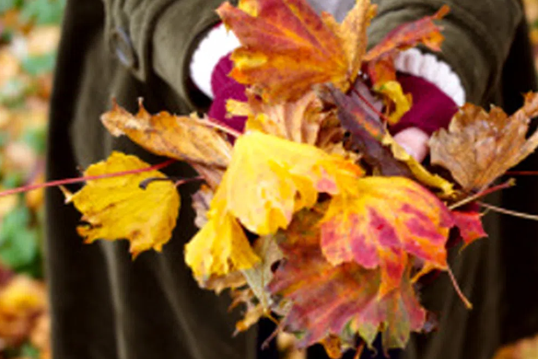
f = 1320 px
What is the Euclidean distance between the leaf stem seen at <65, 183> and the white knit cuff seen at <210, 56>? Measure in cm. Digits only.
18.8
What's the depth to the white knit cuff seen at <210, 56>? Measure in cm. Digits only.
114.2
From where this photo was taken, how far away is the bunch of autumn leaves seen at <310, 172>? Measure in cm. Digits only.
91.1
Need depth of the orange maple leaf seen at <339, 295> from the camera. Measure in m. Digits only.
0.944
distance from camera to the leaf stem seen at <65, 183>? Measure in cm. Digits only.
103.7
